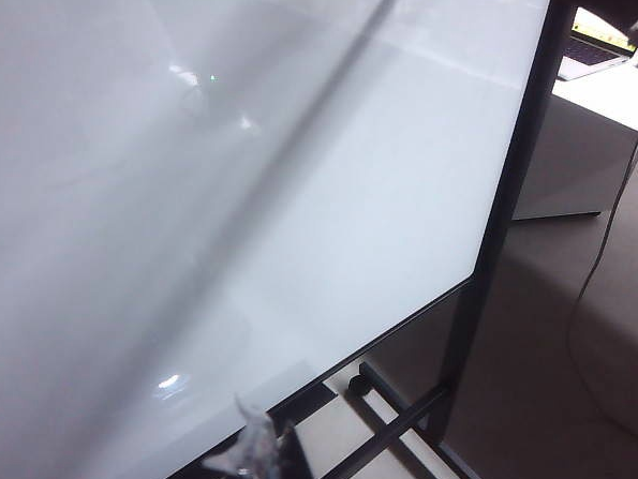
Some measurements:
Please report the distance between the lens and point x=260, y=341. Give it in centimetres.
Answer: Roughly 51.9 cm.
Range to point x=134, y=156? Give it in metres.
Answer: About 0.325 m from the camera.
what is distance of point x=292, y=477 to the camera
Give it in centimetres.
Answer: About 8.2 cm.
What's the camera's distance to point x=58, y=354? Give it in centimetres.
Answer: Looks like 37.1 cm.
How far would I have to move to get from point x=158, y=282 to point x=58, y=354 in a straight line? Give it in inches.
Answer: ~3.5 in
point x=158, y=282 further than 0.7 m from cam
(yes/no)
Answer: no
